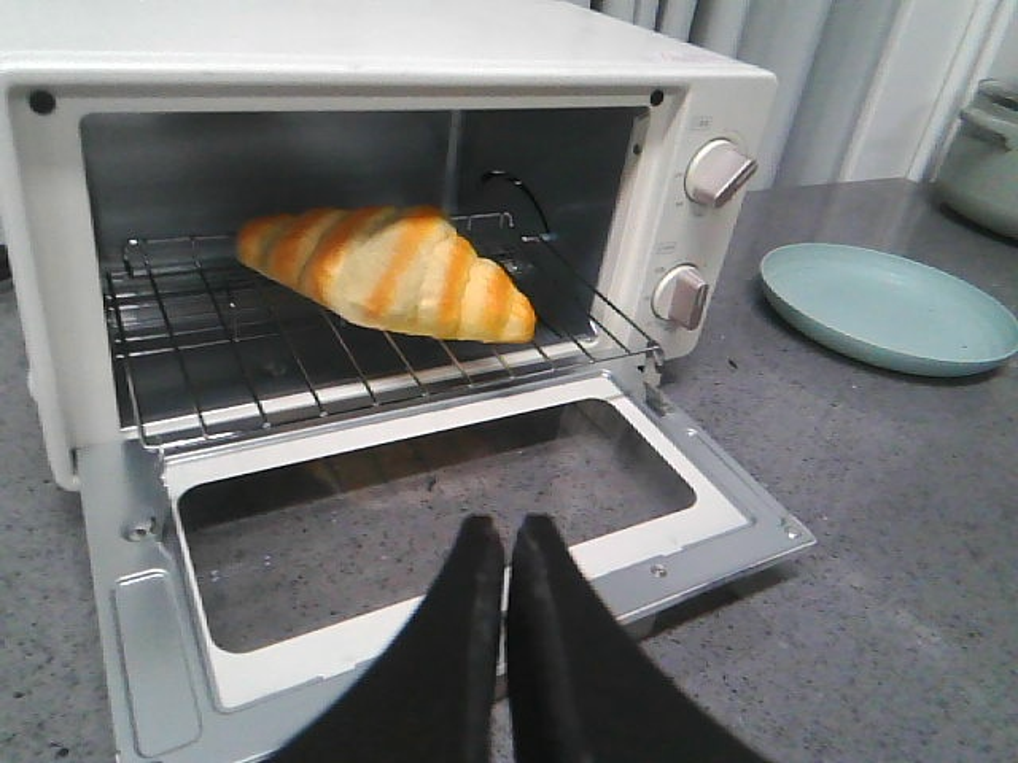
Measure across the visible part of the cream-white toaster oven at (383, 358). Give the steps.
True span ≈ 35.1 cm
Opposite edges: (31, 388), (697, 333)
Apparent span = √((697 − 31)² + (388 − 333)²) = 668 px
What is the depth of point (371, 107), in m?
0.316
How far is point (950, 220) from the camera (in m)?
0.885
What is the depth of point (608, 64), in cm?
36.1
